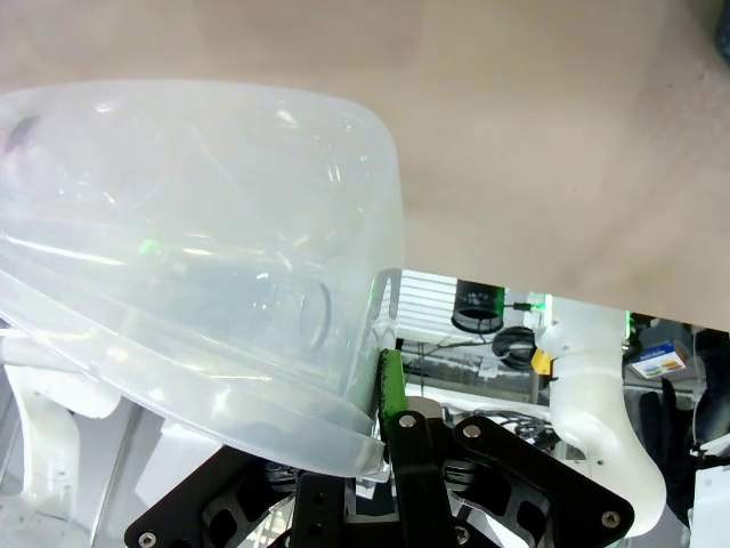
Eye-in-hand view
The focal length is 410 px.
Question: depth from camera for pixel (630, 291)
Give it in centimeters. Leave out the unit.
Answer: 38.7

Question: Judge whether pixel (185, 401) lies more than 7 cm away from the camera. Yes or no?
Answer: yes

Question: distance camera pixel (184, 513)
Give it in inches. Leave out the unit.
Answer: 3.0

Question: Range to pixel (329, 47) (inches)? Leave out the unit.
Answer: 9.8

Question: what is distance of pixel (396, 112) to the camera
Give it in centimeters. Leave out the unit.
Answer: 28.3

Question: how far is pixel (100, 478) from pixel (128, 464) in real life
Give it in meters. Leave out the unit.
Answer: 0.540

